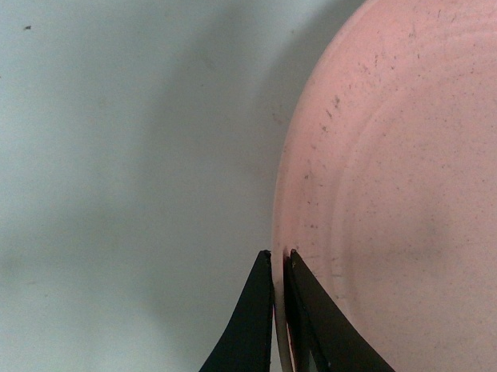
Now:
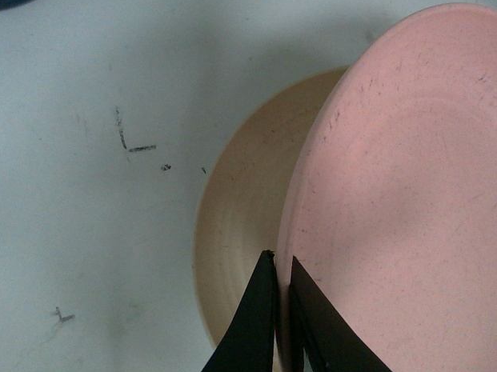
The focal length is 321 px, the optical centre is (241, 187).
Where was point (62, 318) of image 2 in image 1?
out of view
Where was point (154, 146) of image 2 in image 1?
out of view
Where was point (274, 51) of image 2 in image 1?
out of view
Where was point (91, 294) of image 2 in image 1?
out of view
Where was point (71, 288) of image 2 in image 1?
out of view
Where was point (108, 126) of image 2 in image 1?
out of view
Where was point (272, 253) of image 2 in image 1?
on the gripper
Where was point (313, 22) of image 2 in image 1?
out of view
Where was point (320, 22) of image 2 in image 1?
out of view
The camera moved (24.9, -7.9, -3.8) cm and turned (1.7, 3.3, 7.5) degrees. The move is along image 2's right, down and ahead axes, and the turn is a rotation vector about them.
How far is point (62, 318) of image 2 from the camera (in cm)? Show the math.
Same point in image 1: out of view, so can't triangulate
Depth ≈ 18.2 cm
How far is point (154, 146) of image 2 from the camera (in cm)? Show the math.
Same point in image 1: out of view, so can't triangulate
Depth ≈ 20.0 cm
